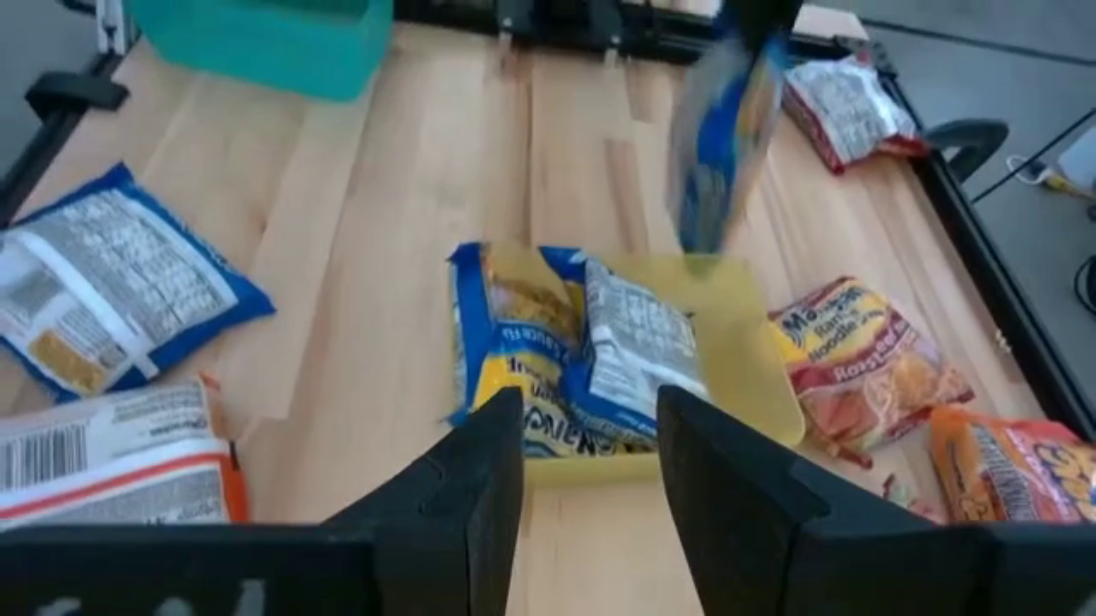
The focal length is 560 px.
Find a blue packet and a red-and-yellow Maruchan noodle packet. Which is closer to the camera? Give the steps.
Blue packet: at (637, 356), depth ≈ 29.6 cm
Red-and-yellow Maruchan noodle packet: at (1014, 464), depth ≈ 33.9 cm
Comparison: 29.6 < 33.9
Answer: blue packet
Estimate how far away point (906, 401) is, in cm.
36.7
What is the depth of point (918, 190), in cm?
54.1
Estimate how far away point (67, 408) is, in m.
0.258
